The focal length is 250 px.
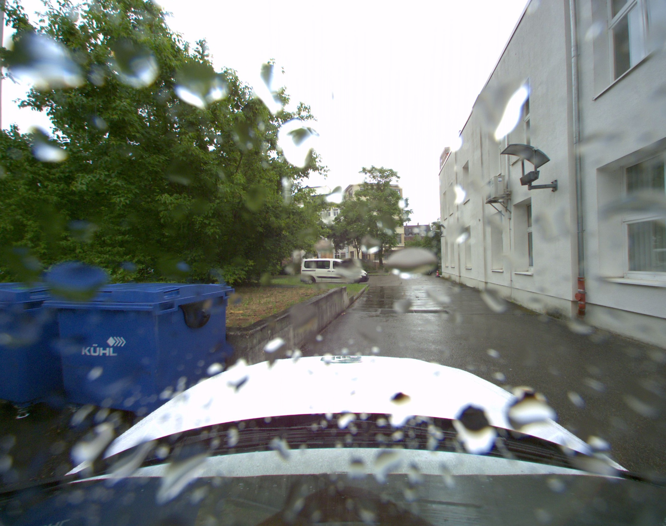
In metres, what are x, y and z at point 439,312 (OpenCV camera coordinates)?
(3.12, 1.53, 7.65)

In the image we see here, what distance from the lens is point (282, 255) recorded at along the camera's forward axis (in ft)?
30.3

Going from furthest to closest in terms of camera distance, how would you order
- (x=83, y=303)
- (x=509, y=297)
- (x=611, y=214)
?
(x=509, y=297) → (x=611, y=214) → (x=83, y=303)

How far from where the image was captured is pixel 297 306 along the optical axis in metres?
4.90

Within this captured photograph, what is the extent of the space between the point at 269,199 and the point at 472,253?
1146 cm

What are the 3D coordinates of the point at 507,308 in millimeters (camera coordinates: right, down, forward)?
(5212, 1415, 7671)

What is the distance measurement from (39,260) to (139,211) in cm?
210

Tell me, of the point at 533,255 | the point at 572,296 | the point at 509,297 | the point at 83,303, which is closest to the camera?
the point at 83,303

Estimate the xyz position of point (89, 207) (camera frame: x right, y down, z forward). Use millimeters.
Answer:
(-5765, -1239, 5781)

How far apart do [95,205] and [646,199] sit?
12258 mm

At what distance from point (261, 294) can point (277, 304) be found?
68.7 inches

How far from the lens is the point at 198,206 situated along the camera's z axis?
18.9 feet

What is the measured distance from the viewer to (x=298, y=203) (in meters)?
8.94

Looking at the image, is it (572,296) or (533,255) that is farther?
(533,255)

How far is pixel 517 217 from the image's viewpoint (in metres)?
8.46

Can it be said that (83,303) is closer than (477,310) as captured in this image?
Yes

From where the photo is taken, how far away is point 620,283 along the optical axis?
466 centimetres

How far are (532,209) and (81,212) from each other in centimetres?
1215

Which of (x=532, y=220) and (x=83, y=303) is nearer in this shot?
(x=83, y=303)

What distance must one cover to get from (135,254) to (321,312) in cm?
459

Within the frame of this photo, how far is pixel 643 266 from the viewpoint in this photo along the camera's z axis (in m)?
4.93

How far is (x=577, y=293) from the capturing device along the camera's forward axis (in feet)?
18.3

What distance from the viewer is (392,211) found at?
3144 centimetres
